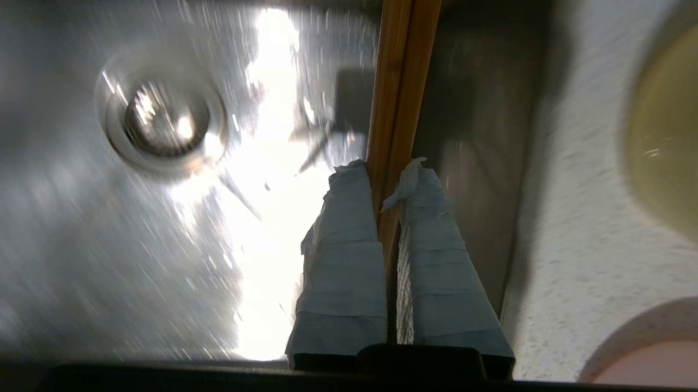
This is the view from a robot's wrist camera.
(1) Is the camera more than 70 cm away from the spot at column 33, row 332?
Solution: no
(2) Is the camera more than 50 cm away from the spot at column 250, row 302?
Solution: no
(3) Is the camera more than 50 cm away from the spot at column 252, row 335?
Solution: no
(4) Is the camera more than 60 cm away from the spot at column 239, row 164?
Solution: no
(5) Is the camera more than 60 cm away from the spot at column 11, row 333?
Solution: no
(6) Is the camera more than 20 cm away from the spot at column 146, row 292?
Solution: yes
